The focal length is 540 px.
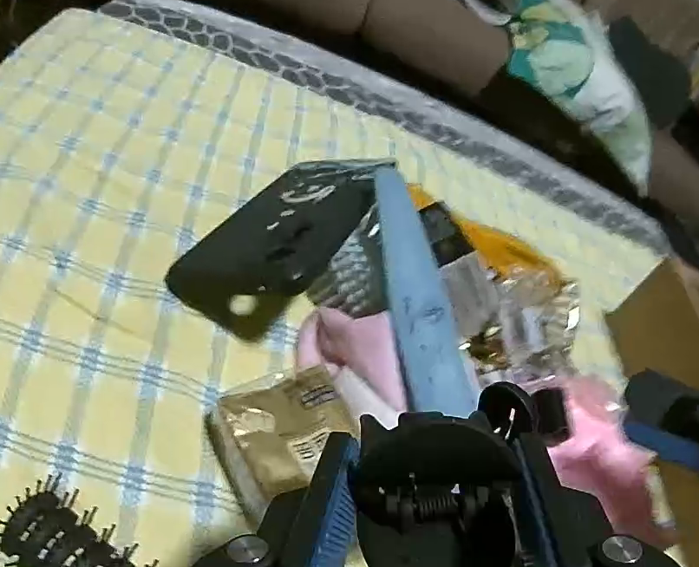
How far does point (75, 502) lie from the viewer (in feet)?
0.550

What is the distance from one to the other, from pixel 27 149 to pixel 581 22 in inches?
50.55

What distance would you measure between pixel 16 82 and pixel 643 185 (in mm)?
1220

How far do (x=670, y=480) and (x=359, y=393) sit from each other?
0.258m

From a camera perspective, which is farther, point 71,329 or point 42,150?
point 42,150

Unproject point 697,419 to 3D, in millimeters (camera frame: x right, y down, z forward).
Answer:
(115, 45, 147)

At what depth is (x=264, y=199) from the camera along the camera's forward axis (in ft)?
1.015

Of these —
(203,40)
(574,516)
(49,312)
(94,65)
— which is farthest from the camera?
(203,40)

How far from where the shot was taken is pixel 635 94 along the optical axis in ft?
3.480

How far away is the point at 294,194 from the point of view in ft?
1.016

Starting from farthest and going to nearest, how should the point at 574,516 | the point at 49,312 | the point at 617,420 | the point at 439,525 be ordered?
the point at 617,420, the point at 49,312, the point at 439,525, the point at 574,516

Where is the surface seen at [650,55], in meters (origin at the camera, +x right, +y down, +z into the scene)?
(0.903, -0.733, 1.369)

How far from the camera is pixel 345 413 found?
216mm

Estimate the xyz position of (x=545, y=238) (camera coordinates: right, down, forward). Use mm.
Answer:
(189, -45, 495)

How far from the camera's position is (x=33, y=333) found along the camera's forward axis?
202 millimetres

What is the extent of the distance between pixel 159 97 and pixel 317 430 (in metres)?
0.271

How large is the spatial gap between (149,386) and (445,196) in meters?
0.308

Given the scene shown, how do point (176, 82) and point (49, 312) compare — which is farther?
point (176, 82)

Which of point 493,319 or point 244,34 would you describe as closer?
point 493,319

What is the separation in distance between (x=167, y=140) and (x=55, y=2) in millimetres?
923

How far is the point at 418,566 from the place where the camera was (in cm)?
10.3

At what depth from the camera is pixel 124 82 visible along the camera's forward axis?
0.347 metres

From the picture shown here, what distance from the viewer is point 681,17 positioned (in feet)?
4.558
